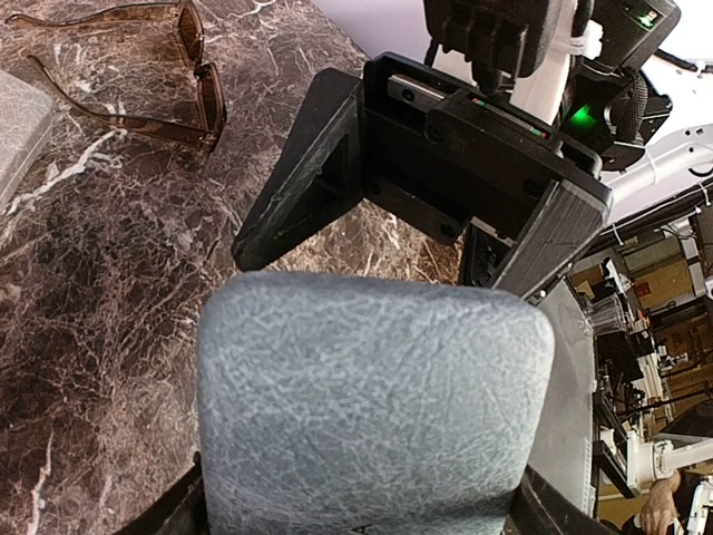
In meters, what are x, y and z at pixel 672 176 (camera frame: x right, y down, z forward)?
(0.361, -0.102, 0.309)

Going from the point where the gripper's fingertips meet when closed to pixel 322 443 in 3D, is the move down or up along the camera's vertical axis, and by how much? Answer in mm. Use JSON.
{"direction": "up", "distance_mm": 24}

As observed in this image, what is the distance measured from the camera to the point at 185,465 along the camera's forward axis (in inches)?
6.82

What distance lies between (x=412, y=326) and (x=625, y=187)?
16.82 inches

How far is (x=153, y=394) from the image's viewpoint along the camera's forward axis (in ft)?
0.58

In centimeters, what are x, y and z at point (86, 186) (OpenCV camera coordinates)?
(-15.5, -4.9, 18.7)

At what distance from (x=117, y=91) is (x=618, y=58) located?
30.5 cm

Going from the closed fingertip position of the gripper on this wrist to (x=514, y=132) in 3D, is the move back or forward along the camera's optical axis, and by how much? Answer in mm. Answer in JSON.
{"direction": "forward", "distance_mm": 25}

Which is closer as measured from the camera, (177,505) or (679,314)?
(177,505)

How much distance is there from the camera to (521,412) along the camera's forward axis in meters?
0.06

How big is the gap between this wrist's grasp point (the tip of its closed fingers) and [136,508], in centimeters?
13.8

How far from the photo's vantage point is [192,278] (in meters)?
0.22

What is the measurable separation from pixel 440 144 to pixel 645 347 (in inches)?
163.07

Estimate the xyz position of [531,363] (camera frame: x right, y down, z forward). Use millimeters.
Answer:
(34, 17, 63)

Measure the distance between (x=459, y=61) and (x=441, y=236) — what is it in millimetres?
76

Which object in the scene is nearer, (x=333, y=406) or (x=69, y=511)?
(x=333, y=406)

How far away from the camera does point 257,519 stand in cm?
6.2

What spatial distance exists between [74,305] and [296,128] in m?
0.15

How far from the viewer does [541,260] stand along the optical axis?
0.10 metres

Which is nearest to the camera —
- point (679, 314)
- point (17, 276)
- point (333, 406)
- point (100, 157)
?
point (333, 406)

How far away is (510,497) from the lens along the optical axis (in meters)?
0.07

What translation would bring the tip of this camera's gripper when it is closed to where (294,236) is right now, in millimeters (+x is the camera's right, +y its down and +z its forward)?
(-23, -66, 55)

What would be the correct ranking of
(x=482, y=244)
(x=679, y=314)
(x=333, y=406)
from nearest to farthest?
(x=333, y=406)
(x=482, y=244)
(x=679, y=314)

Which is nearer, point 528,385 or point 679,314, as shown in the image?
point 528,385

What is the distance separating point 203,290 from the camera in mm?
220

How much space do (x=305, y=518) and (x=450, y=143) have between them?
12.1 centimetres

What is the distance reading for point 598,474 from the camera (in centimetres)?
57.8
